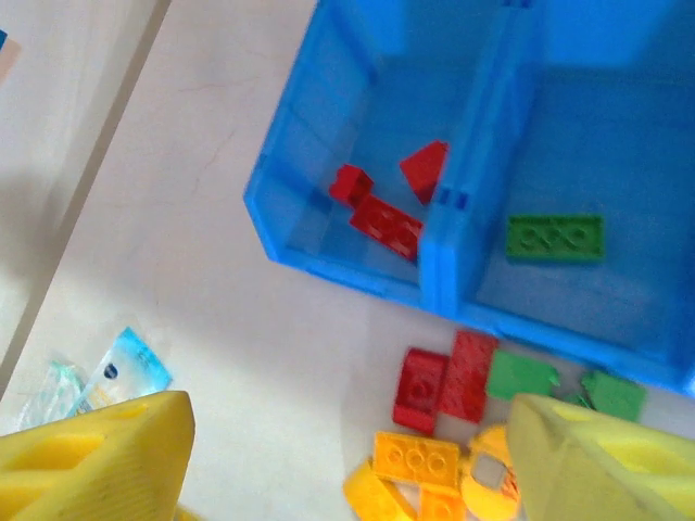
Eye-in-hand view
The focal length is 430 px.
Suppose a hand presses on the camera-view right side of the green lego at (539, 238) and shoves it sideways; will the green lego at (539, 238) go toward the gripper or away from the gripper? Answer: toward the gripper
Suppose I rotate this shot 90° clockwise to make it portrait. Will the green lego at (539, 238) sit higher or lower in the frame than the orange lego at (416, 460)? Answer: lower
